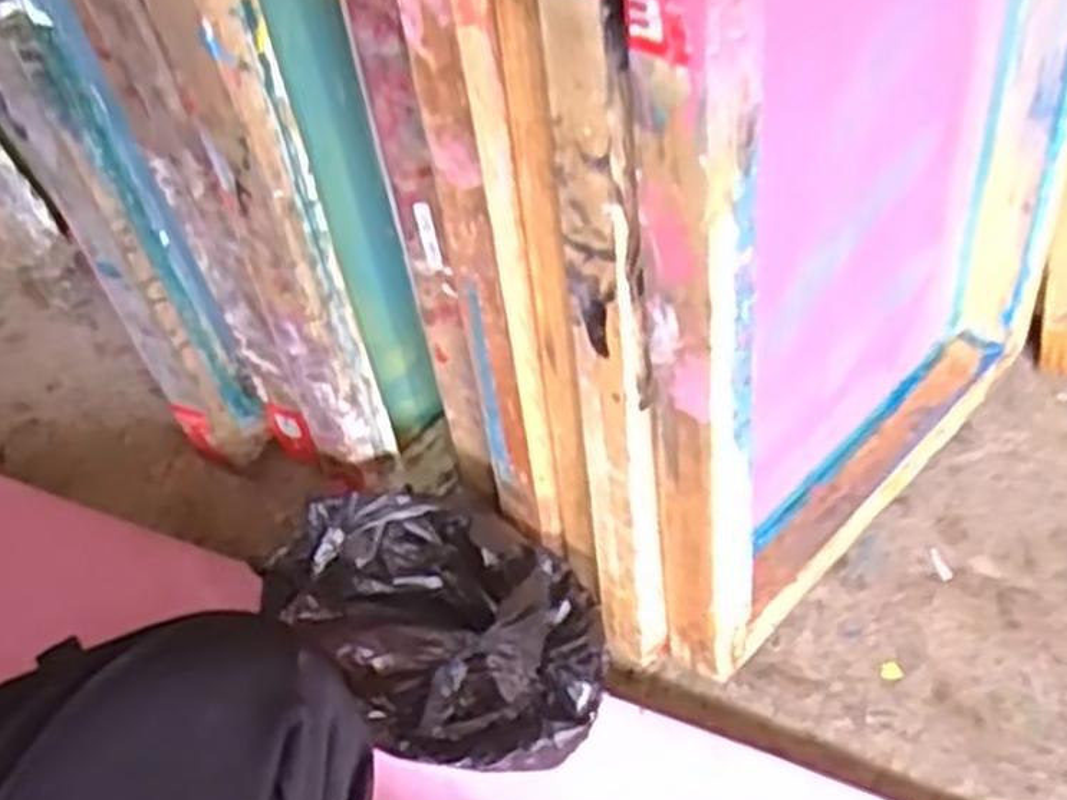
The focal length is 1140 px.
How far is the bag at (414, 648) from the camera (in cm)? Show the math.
Endpoints: (261, 609), (599, 611)
Real size ≈ 19.7 cm
Size in pixels = √((599 - 261)² + (611 - 609)²) = 338 px
Depth = focal length · real size / size in pixels = 1140 · 19.7 / 338 = 66.4 cm
